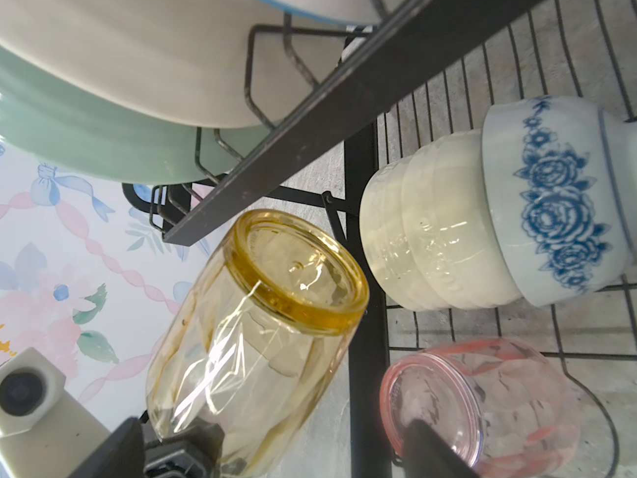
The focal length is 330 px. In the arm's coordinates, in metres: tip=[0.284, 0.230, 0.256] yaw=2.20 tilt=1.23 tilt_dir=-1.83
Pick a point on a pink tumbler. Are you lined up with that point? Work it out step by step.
Pink tumbler: pixel (485, 408)
Going straight down, the gripper lands at: (600, 402)
Gap right in the image: about -0.016 m
Gap up in the image: about -0.001 m
Image right, in the arm's axes = (cos(yaw), sin(yaw)) = (cos(2.20), sin(2.20)) = (-0.589, 0.808)
Image up, in the arm's axes = (-sin(yaw), cos(yaw)) = (-0.808, -0.589)
Move = gap right * image right + gap up * image up = -0.016 * (-0.589, 0.808) + (-0.001) * (-0.808, -0.589) = (0.010, -0.012) m
New position = tip + move = (0.284, 0.230) + (0.010, -0.012) = (0.294, 0.218) m
Distance to move = sqrt(0.010^2 + (-0.012)^2) = 0.016 m
Lined up (within 0.02 m)? 0.016 < 0.02, so yes
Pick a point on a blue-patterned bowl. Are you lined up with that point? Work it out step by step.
Blue-patterned bowl: pixel (562, 203)
Going straight down, the gripper lands at: (600, 402)
Gap right in the image: about 0.041 m (measured parallel to the ground, though from here the point appears left of the landing spot)
Gap up in the image: about 0.084 m
Image right, in the arm's axes = (cos(yaw), sin(yaw)) = (cos(2.20), sin(2.20)) = (-0.589, 0.808)
Image up, in the arm's axes = (-sin(yaw), cos(yaw)) = (-0.808, -0.589)
Move = gap right * image right + gap up * image up = 0.041 * (-0.589, 0.808) + 0.084 * (-0.808, -0.589) = (-0.092, -0.016) m
New position = tip + move = (0.284, 0.230) + (-0.092, -0.016) = (0.192, 0.214) m
Distance to move = sqrt((-0.092)^2 + (-0.016)^2) = 0.093 m
Lined up (within 0.02 m)? 0.093 >= 0.02, so no
